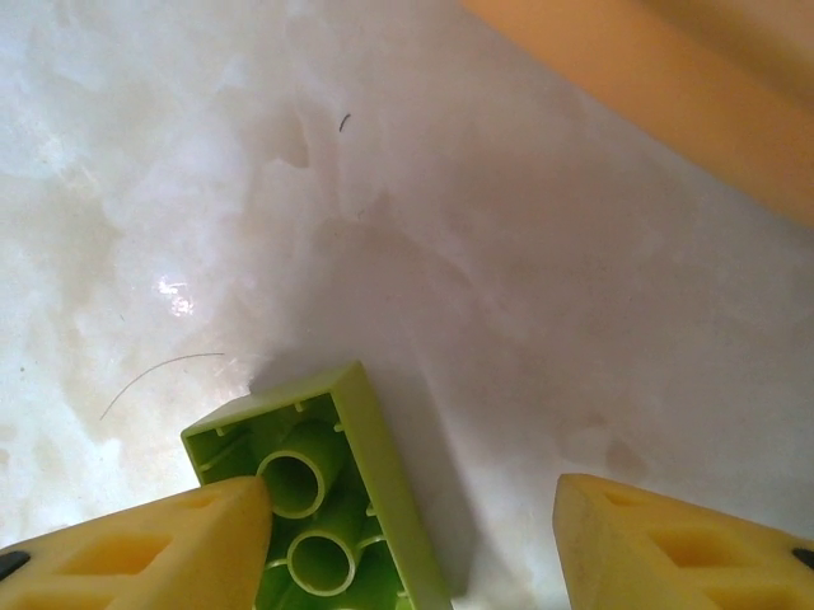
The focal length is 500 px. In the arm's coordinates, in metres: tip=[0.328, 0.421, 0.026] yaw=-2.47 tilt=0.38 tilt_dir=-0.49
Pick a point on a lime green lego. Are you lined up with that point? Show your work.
Lime green lego: at (349, 549)
Where the gripper would land: (416, 480)
Error right in the picture: about -0.009 m
Error up in the picture: about -0.007 m
Picture right, in the arm's axes = (cos(yaw), sin(yaw)) = (cos(-2.47), sin(-2.47)) = (-0.783, -0.622)
Picture up, in the arm's axes = (-sin(yaw), cos(yaw)) = (0.622, -0.783)
Move = error right * picture right + error up * picture up = -0.009 * (-0.783, -0.622) + (-0.007) * (0.622, -0.783) = (0.003, 0.011) m
Target = tip + move = (0.328, 0.421) + (0.003, 0.011) = (0.331, 0.432) m
Length of the move = sqrt(0.003^2 + 0.011^2) = 0.011 m
Lined up (within 0.02 m)? 0.011 < 0.02, so yes
